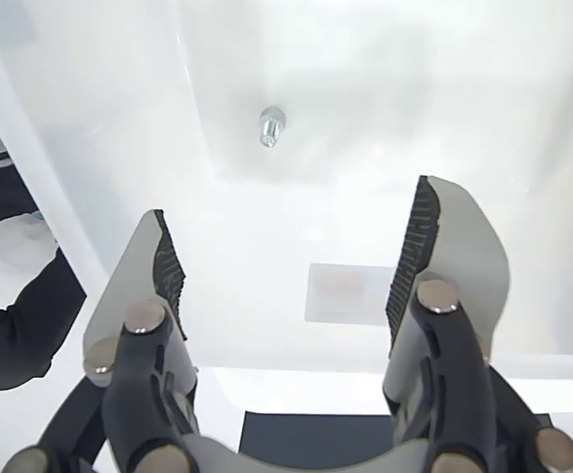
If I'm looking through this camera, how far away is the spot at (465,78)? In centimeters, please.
16.1 centimeters
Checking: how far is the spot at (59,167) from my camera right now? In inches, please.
4.1 inches
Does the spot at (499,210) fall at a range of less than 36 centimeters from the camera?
yes
